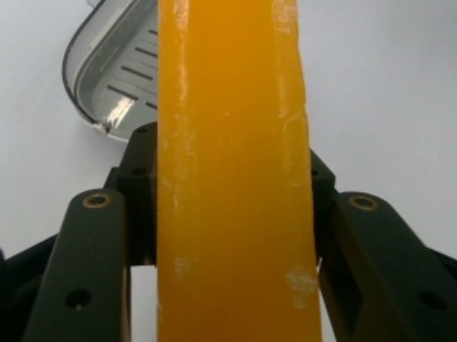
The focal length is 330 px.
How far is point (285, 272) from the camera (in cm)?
6.9
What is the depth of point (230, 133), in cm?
7.4
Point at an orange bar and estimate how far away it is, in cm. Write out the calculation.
Position in the image: (237, 278)
Endpoints: (158, 158), (307, 158)
Span in the image = 307 - 158 = 149 px
Actual span ≈ 3.3 cm
Distance = focal length · actual span / span in the image = 330 · 3.3 / 149 = 7.3 cm
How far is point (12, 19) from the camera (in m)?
0.255
